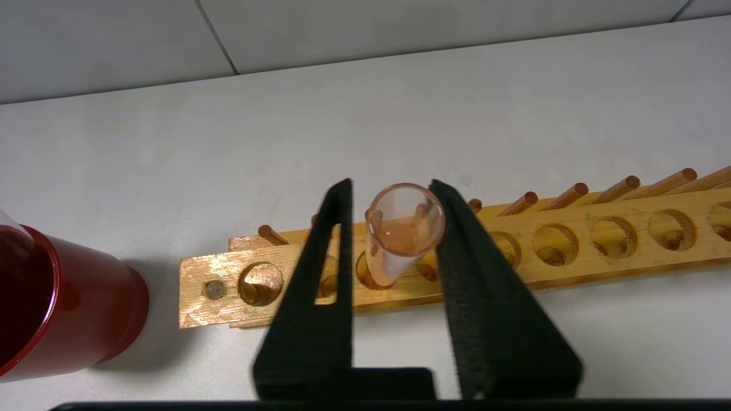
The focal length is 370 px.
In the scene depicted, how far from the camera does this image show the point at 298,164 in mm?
311

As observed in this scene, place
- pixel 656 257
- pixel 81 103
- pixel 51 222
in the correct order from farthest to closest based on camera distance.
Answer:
pixel 81 103, pixel 51 222, pixel 656 257

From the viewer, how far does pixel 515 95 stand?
32.4 cm

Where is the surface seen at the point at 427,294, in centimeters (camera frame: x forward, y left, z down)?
(18.4, -3.3, 4.6)

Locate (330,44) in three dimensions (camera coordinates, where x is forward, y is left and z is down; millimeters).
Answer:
(328, 28, -141)

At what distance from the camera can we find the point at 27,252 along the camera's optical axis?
0.19 m

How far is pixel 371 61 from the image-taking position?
34.4 centimetres

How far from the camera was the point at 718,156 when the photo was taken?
0.29 meters

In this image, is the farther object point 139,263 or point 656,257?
point 139,263

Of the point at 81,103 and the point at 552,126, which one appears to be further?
the point at 81,103

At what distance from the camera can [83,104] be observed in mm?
343

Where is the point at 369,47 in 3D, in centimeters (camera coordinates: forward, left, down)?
(33.6, -0.7, -14.2)

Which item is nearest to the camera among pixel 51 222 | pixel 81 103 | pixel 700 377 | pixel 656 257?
pixel 656 257

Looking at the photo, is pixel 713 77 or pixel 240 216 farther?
pixel 713 77

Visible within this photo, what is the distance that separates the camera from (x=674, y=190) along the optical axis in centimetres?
21.3

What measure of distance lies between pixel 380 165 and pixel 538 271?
157 millimetres

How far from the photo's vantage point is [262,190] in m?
0.30

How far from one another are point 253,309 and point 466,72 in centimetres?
27.4

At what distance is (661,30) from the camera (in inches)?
13.48

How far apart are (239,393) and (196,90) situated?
26.3cm

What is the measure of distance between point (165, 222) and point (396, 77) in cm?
23.4

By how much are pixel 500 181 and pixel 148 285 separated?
287mm

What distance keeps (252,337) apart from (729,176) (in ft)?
1.03
